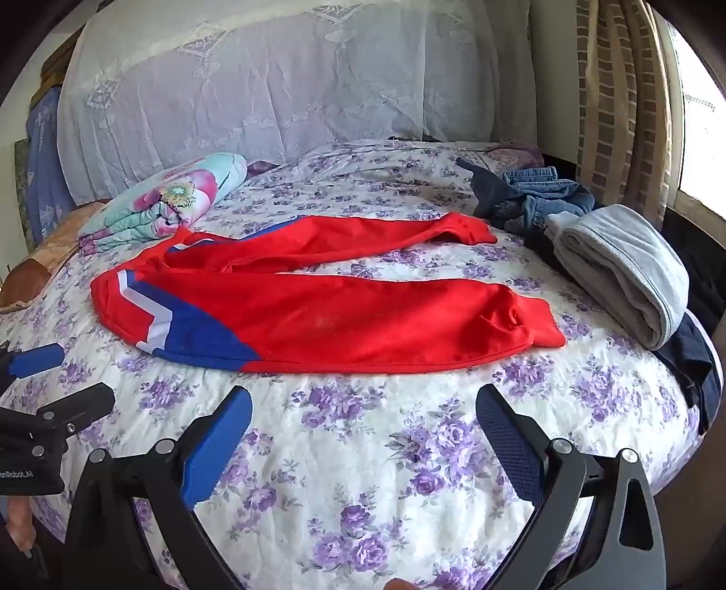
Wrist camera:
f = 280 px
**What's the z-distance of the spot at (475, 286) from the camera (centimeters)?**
About 28 cm.

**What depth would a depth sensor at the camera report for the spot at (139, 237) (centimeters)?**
About 48 cm.

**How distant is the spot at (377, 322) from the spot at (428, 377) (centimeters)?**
About 7 cm.

